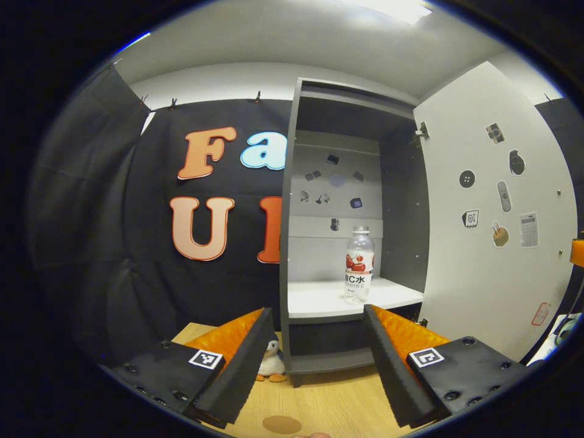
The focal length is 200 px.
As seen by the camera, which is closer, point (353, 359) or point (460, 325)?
point (460, 325)

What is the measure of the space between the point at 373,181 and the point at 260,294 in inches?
27.77

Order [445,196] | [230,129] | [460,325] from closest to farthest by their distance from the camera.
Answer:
[460,325], [445,196], [230,129]

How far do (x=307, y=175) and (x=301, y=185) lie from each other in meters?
0.049

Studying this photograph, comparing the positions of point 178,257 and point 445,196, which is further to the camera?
point 178,257

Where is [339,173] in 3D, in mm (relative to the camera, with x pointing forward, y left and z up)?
(703, -175, 199)

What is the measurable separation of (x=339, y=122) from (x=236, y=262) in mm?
730

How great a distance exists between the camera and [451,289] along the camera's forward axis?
0.941 feet

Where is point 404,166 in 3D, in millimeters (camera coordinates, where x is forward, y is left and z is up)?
(540, -365, 198)

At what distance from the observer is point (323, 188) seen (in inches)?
27.21

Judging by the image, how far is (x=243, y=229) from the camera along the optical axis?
80.4cm

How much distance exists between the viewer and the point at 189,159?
848mm

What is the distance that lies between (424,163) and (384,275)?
17.87 inches

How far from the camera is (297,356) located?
1.305 feet

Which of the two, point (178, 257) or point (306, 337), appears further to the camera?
point (178, 257)

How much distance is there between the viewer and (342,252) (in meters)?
0.659

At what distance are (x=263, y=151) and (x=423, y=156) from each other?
2.250 ft

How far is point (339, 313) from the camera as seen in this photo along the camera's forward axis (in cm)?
34.8

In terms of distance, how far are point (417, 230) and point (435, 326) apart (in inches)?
12.17

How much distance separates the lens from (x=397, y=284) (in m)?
0.523

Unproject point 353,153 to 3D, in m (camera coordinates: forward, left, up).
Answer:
(0.717, -0.243, 0.303)

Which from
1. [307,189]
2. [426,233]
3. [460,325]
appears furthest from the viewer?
[307,189]

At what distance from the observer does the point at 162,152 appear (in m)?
0.848
